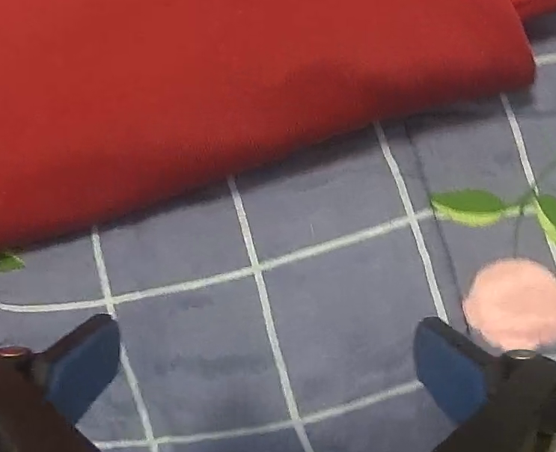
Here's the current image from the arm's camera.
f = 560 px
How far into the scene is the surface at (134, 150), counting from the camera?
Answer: Roughly 24.8 cm.
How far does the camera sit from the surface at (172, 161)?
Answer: The depth is 24.8 cm.
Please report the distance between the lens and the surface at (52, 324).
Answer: 25.9 cm, roughly.
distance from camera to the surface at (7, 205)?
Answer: Looks like 25.3 cm.
